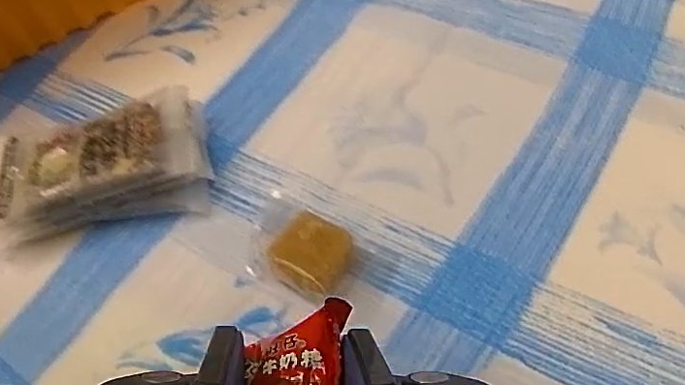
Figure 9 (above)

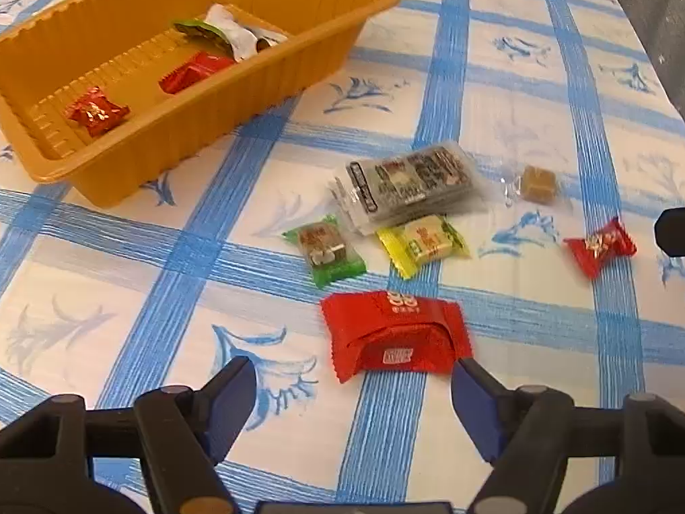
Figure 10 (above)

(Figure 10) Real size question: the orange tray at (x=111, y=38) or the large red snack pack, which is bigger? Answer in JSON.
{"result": "orange tray"}
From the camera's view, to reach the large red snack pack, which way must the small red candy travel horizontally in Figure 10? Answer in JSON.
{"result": "left"}
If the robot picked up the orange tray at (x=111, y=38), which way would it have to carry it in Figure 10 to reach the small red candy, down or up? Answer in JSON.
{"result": "down"}
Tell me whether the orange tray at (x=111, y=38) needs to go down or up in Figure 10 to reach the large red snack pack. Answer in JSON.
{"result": "down"}
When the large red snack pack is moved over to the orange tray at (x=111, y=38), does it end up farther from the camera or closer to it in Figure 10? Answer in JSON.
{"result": "farther"}
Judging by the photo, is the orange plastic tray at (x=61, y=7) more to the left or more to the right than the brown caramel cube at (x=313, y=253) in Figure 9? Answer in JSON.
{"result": "left"}
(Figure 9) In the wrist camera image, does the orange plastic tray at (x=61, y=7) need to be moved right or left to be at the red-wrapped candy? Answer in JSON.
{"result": "right"}
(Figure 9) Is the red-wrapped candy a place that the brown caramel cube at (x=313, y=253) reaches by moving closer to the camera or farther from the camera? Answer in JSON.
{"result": "closer"}
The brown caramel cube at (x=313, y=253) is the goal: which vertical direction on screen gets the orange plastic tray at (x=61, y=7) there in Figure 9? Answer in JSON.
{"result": "down"}
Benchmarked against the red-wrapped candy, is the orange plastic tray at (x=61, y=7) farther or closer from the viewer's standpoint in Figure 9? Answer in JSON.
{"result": "farther"}
